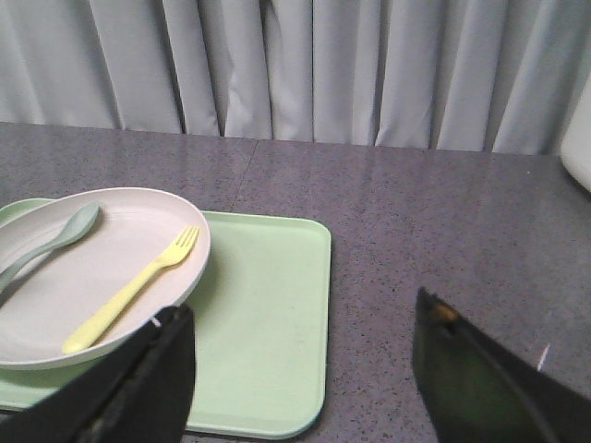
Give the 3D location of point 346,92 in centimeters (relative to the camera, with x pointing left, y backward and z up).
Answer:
(-8.3, -70.1, 18.2)

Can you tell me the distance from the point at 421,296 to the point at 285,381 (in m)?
0.262

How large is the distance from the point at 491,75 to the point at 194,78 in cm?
44.3

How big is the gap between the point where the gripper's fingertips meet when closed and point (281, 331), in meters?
0.283

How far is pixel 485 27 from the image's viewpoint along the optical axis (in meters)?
0.626

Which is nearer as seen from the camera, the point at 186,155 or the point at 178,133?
the point at 186,155

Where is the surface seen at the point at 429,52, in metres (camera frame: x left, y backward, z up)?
(-0.195, -0.652, 0.226)

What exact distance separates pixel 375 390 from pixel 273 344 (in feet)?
0.289

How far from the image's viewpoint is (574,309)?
42.6 cm

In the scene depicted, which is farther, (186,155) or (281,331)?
(186,155)

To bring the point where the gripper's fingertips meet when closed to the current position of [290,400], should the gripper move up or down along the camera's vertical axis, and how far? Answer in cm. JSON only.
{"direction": "down", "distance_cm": 10.6}

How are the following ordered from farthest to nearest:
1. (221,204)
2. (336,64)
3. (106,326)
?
(336,64) > (221,204) > (106,326)

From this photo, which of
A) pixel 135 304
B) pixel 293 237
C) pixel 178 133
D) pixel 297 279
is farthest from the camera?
pixel 178 133

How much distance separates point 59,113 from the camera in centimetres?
76.7

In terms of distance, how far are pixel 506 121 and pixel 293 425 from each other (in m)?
0.580

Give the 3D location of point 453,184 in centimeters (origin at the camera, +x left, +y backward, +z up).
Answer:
(-22.4, -63.5, 3.7)

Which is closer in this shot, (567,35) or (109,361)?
(109,361)

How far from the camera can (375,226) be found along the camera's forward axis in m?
0.538

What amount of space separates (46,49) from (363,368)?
0.671 meters

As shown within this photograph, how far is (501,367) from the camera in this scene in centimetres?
7.9

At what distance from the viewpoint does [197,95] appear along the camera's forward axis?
28.52 inches

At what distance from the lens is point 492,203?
590 millimetres

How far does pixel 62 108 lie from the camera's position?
0.761 meters

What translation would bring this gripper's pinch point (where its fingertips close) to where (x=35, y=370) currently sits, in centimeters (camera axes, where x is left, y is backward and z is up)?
(20.0, -23.4, -9.0)

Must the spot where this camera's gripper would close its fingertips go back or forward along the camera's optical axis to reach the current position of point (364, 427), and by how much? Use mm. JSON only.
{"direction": "forward", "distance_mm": 203}

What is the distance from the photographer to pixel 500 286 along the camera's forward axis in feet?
1.478

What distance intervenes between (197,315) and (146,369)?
33.1cm
